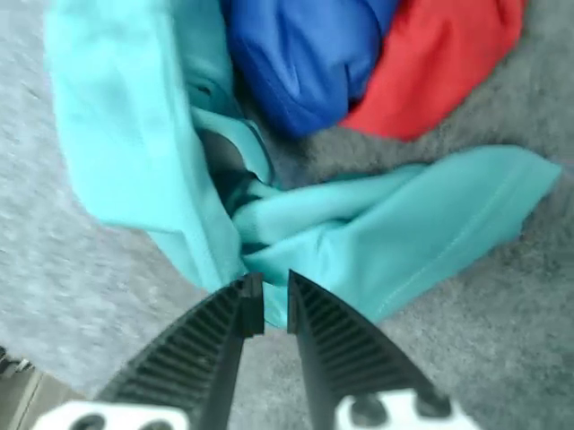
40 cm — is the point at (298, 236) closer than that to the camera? yes
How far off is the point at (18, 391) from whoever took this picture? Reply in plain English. Its depth is about 108.9 cm.
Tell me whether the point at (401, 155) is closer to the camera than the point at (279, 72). no
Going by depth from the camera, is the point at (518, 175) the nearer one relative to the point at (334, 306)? no
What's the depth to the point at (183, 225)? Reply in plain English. 15.8 cm or so.
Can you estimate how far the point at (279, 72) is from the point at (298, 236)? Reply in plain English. My estimate is 7.2 cm.
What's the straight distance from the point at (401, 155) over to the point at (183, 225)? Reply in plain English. Straight line: 11.8 cm.
